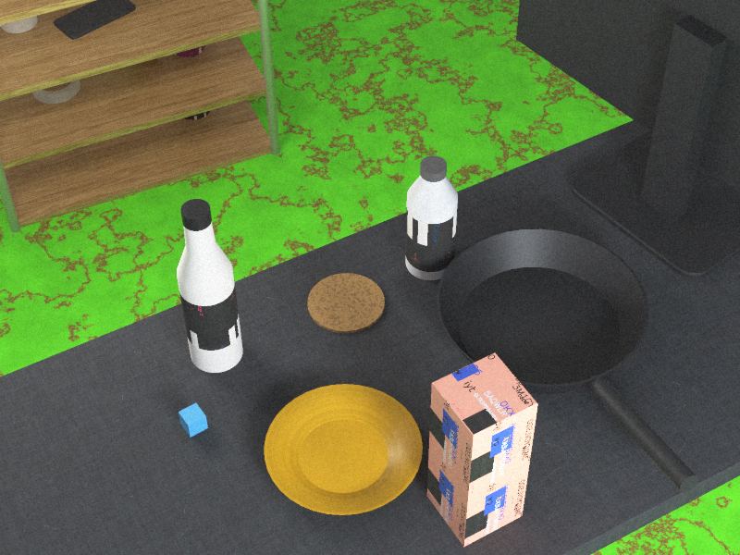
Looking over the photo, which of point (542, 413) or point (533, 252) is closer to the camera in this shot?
point (542, 413)

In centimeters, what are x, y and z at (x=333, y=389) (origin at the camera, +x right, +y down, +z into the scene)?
(-4.0, 12.4, 145.9)

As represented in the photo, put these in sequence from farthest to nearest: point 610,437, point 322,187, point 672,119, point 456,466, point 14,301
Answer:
1. point 322,187
2. point 14,301
3. point 672,119
4. point 610,437
5. point 456,466

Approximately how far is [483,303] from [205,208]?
381 millimetres

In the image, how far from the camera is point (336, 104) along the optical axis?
2925mm

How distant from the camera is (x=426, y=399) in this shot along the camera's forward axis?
4.829 feet

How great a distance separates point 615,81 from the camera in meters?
1.639

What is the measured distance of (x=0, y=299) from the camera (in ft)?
8.362

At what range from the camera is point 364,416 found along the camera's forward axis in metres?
1.448

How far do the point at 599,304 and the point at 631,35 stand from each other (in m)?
0.322

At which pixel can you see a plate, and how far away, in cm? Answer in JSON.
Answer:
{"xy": [343, 450], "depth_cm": 142.2}

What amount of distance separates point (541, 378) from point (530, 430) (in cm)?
23.7

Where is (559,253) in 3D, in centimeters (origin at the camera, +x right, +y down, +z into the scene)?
(22.7, -2.8, 158.9)

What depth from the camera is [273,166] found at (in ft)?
9.161

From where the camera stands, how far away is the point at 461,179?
2761 mm

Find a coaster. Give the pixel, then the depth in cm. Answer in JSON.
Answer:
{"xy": [346, 302], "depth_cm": 156.3}

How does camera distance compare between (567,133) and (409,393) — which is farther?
(567,133)

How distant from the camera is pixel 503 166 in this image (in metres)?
2.788

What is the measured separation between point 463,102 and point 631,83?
132.4cm
